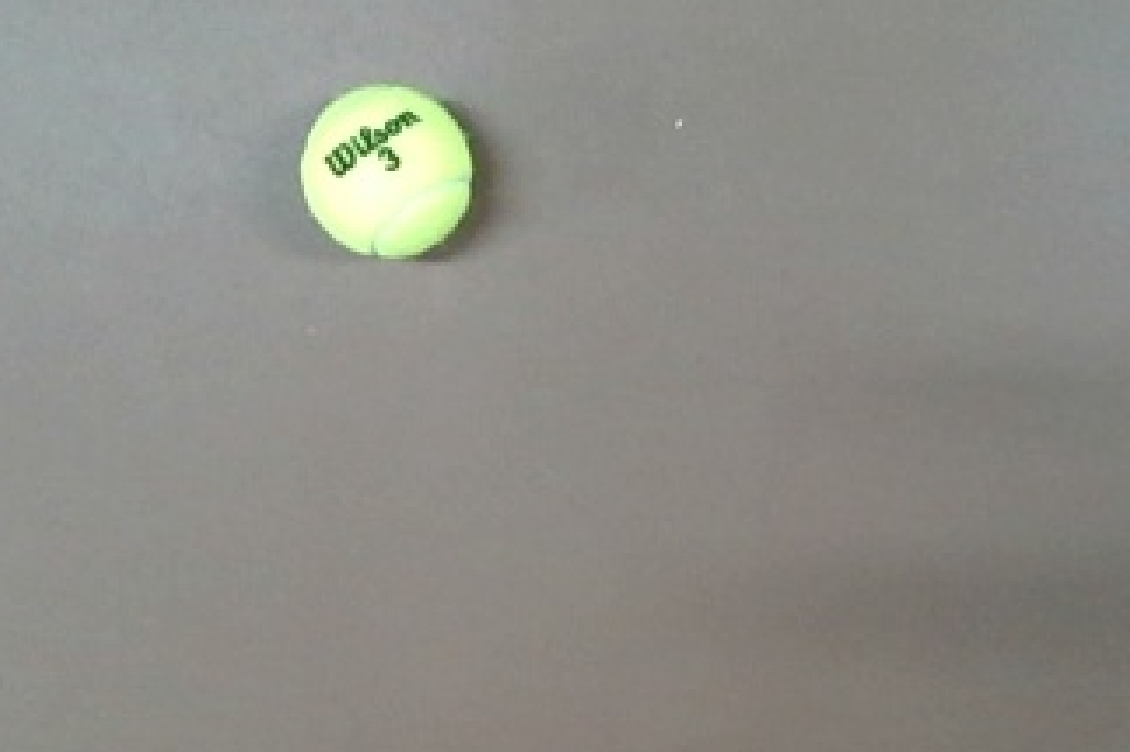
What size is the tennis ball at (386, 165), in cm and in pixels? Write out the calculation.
Real size ≈ 6.7 cm
Edge pixels: (386, 89), (386, 257)
Size in the image = 257 - 89 = 168 px
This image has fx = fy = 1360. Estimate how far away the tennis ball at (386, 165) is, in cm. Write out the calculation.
Distance = focal length × real size / size in the image = 1360 × 6.7 / 168 = 54.2 cm
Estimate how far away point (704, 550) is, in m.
0.624
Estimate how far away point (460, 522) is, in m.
0.625
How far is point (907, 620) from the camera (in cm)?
62.7
